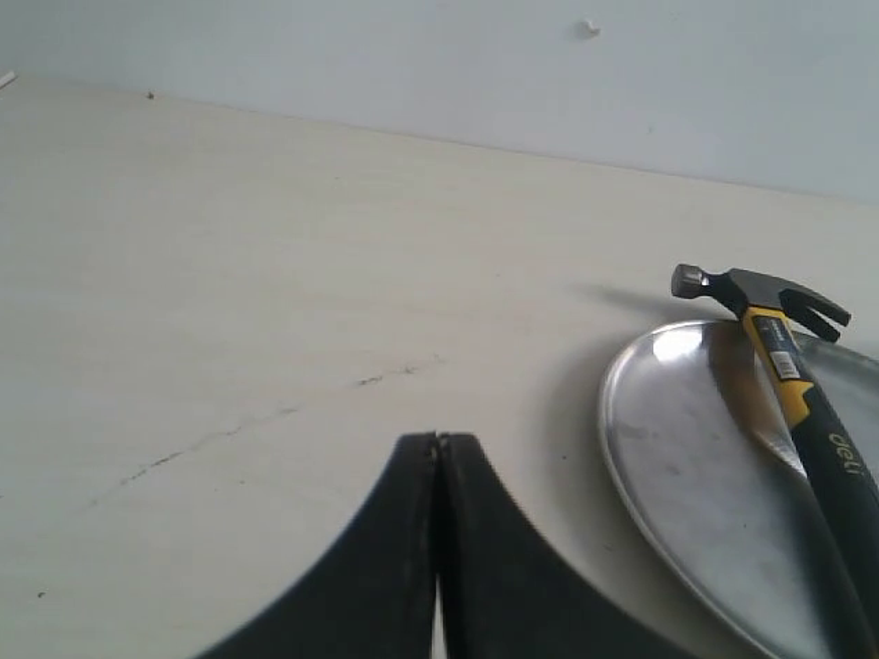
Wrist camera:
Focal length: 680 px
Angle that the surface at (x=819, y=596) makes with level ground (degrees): 4
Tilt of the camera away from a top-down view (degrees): 52
